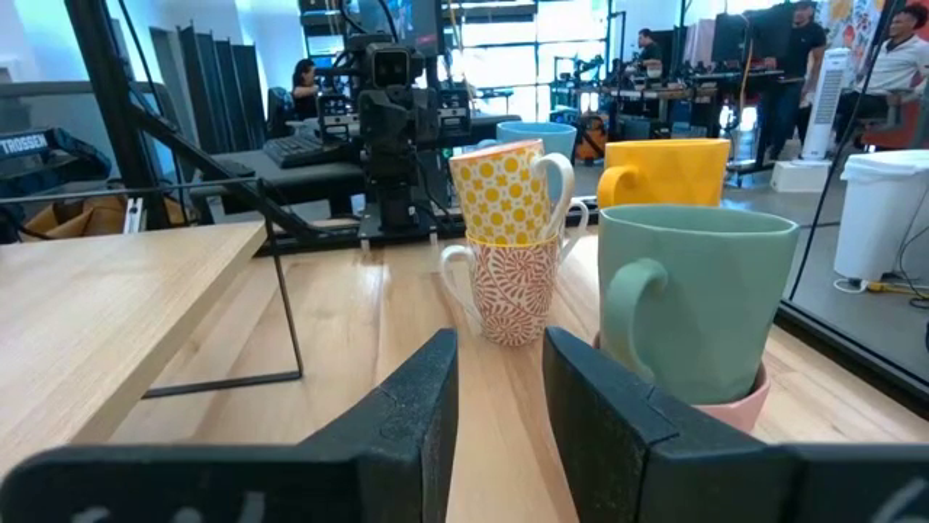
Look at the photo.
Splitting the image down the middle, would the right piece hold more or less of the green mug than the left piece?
more

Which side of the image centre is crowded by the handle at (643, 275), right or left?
right

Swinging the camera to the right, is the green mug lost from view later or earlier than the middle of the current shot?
later

